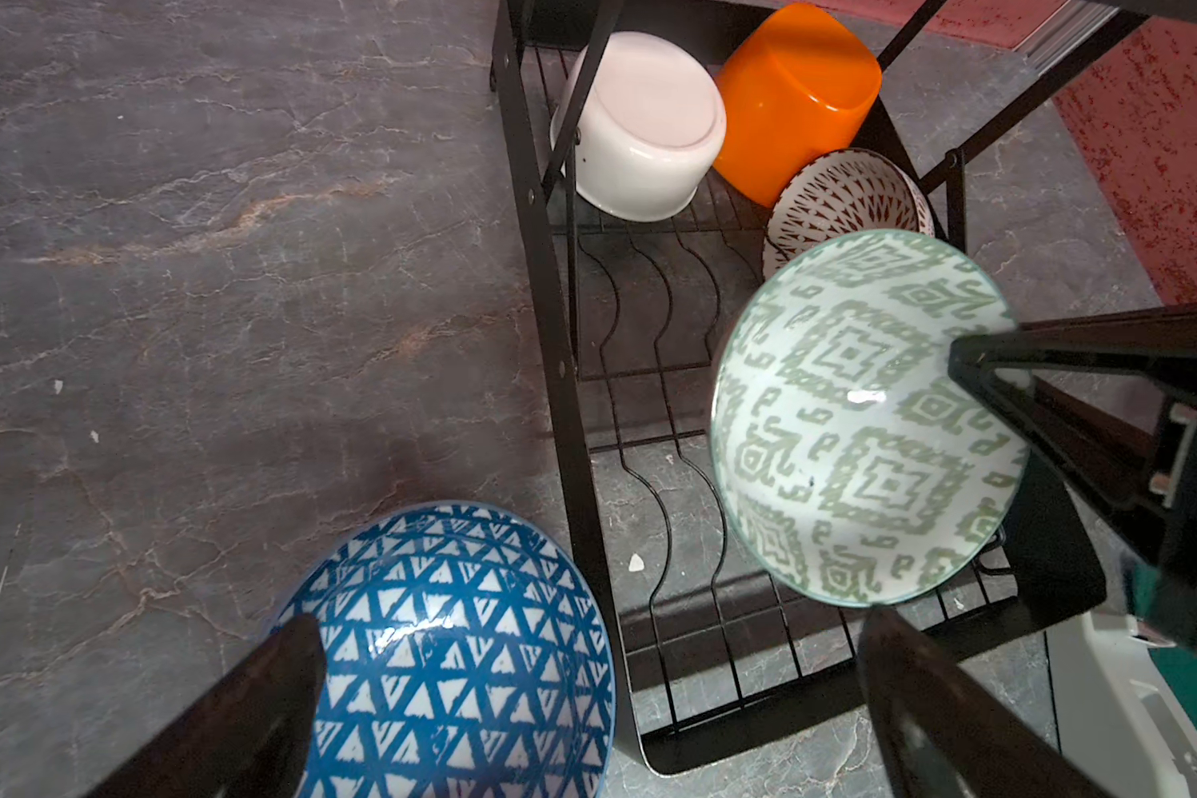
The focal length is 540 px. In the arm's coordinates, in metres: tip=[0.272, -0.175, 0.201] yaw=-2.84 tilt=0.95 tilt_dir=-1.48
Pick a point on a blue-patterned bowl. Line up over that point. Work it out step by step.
Blue-patterned bowl: at (466, 699)
Spot straight below the gripper: (484, 629)
Error right in the image ≈ -0.004 m
Error up in the image ≈ -0.023 m
Image right, in the arm's axes = (cos(yaw), sin(yaw)) = (cos(-2.84), sin(-2.84)) = (-0.955, -0.297)
Image up, in the arm's axes = (-sin(yaw), cos(yaw)) = (0.297, -0.955)
Move = error right × image right + error up × image up = -0.004 × (-0.955, -0.297) + (-0.023) × (0.297, -0.955) = (-0.003, 0.023) m
Goal = tip + move = (0.272, -0.175) + (-0.003, 0.023) = (0.269, -0.152) m
Length of the move = √((-0.003)² + 0.023²) = 0.023 m
Already lined up (within 0.02 m)? 0.023 ≥ 0.02, so no
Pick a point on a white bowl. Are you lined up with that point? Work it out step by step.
White bowl: at (653, 116)
Spot straight below the gripper: (484, 629)
Error right in the image ≈ 0.076 m
Error up in the image ≈ 0.250 m
Image right, in the arm's axes = (cos(yaw), sin(yaw)) = (cos(-2.84), sin(-2.84)) = (-0.955, -0.297)
Image up, in the arm's axes = (-sin(yaw), cos(yaw)) = (0.297, -0.955)
Move = error right × image right + error up × image up = 0.076 × (-0.955, -0.297) + 0.250 × (0.297, -0.955) = (0.002, -0.261) m
Goal = tip + move = (0.272, -0.175) + (0.002, -0.261) = (0.274, -0.436) m
Length of the move = √(0.002² + (-0.261)²) = 0.261 m
Lined up (within 0.02 m)? 0.261 ≥ 0.02, so no
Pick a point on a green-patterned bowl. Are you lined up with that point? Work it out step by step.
Green-patterned bowl: at (866, 465)
Spot straight below the gripper: (484, 629)
Error right in the image ≈ 0.143 m
Error up in the image ≈ 0.054 m
Image right, in the arm's axes = (cos(yaw), sin(yaw)) = (cos(-2.84), sin(-2.84)) = (-0.955, -0.297)
Image up, in the arm's axes = (-sin(yaw), cos(yaw)) = (0.297, -0.955)
Move = error right × image right + error up × image up = 0.143 × (-0.955, -0.297) + 0.054 × (0.297, -0.955) = (-0.121, -0.094) m
Goal = tip + move = (0.272, -0.175) + (-0.121, -0.094) = (0.151, -0.269) m
Length of the move = √((-0.121)² + (-0.094)²) = 0.153 m
Lined up (within 0.02 m)? 0.153 ≥ 0.02, so no
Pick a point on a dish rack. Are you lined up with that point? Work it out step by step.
Dish rack: at (738, 662)
Spot straight below the gripper: (484, 629)
Error right in the image ≈ 0.140 m
Error up in the image ≈ -0.017 m
Image right, in the arm's axes = (cos(yaw), sin(yaw)) = (cos(-2.84), sin(-2.84)) = (-0.955, -0.297)
Image up, in the arm's axes = (-sin(yaw), cos(yaw)) = (0.297, -0.955)
Move = error right × image right + error up × image up = 0.140 × (-0.955, -0.297) + (-0.017) × (0.297, -0.955) = (-0.139, -0.025) m
Goal = tip + move = (0.272, -0.175) + (-0.139, -0.025) = (0.133, -0.200) m
Length of the move = √((-0.139)² + (-0.025)²) = 0.141 m
Lined up (within 0.02 m)? 0.141 ≥ 0.02, so no
